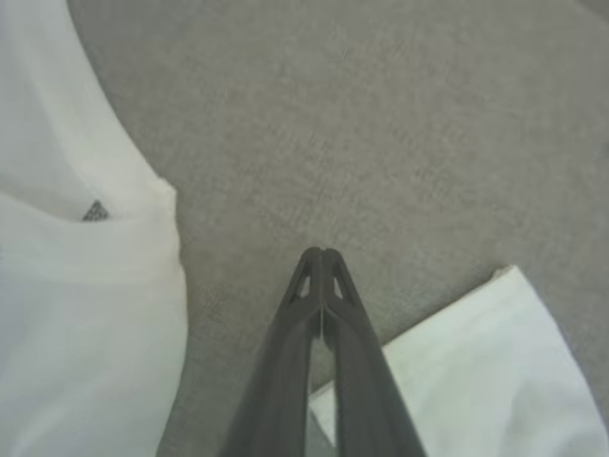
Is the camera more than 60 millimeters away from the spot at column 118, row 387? Yes.
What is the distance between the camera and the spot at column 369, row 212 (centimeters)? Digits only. 13.1
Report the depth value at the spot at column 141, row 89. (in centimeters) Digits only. 12.5
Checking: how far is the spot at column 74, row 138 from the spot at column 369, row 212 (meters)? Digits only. 0.119
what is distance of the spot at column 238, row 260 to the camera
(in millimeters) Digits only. 122
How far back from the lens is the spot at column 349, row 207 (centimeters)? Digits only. 13.0
